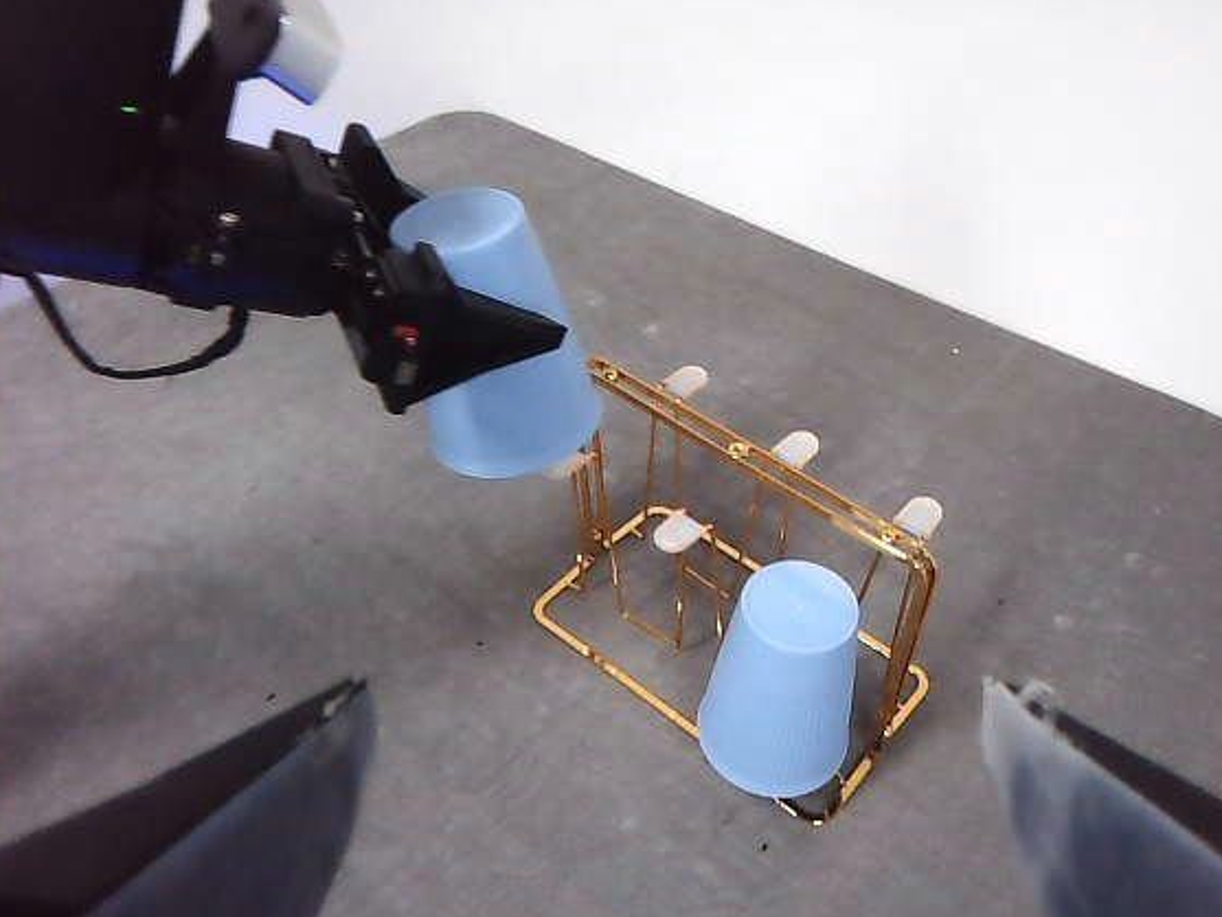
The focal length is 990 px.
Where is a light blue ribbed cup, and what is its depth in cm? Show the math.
Position in the image: (777, 705)
Edges: (711, 671), (851, 684)
Size in pixels = √((851 − 711)² + (684 − 671)²) = 141 px
Real size ≈ 6.9 cm
Depth = focal length × real size / size in pixels = 990 × 6.9 / 141 = 48.4 cm
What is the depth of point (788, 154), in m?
0.89
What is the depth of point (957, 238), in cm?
83.9
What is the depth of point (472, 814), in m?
0.54
